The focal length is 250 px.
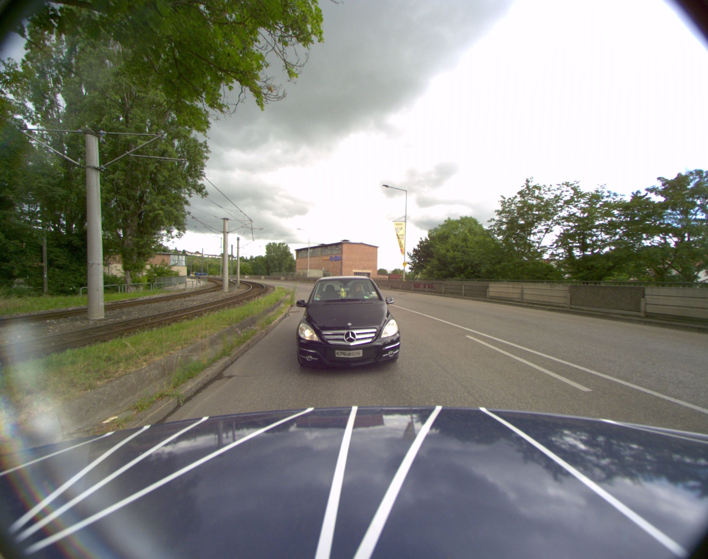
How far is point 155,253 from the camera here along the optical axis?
22286 mm

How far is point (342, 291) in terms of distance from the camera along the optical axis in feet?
17.6

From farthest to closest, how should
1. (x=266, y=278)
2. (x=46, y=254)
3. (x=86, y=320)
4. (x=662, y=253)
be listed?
(x=266, y=278) > (x=46, y=254) > (x=662, y=253) > (x=86, y=320)

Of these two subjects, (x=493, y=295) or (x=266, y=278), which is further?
(x=266, y=278)

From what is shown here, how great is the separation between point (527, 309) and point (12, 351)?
1582 cm

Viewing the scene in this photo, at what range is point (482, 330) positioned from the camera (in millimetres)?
7292

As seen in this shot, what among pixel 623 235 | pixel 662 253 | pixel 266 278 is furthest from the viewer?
pixel 266 278

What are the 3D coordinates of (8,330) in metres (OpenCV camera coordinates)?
(-10.52, 1.46, 7.54)

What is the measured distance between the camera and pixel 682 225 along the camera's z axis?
35.9ft

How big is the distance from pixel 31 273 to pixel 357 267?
151 feet

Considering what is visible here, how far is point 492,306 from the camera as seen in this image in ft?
40.6

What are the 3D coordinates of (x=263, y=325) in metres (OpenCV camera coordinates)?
(-2.73, 1.29, 7.37)

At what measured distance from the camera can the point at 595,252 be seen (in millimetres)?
16216

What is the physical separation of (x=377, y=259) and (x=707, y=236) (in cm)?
5159

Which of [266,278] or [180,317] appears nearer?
[180,317]

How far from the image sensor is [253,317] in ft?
27.4

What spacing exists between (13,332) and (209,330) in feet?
19.9

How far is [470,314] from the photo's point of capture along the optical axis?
403 inches

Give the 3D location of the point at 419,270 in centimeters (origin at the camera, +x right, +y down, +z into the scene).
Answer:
(883, -168, 3407)

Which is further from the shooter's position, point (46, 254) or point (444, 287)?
point (46, 254)

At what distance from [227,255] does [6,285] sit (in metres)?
14.9

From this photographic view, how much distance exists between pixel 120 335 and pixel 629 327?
14.0 m

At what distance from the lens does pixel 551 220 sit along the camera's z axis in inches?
719
